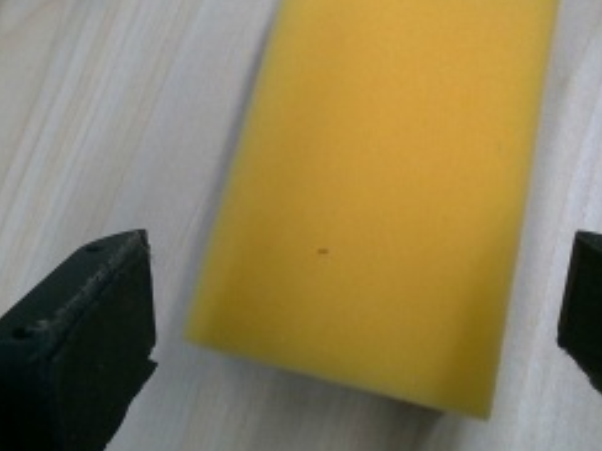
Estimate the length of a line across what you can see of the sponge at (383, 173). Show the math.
Physical span ≈ 6.7 cm
Edges: (238, 146), (524, 200)
Span in pixels = √((524 − 238)² + (200 − 146)²) = 291 px
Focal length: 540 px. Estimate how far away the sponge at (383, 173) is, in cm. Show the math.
Depth = focal length × physical span ÷ span in pixels = 540 × 6.7 ÷ 291 = 12.4 cm
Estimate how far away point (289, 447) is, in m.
0.145
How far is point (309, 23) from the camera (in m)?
0.135
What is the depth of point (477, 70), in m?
0.129
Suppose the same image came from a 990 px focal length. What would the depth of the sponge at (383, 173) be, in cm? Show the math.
Depth = focal length × physical span ÷ span in pixels = 990 × 6.7 ÷ 291 = 22.8 cm
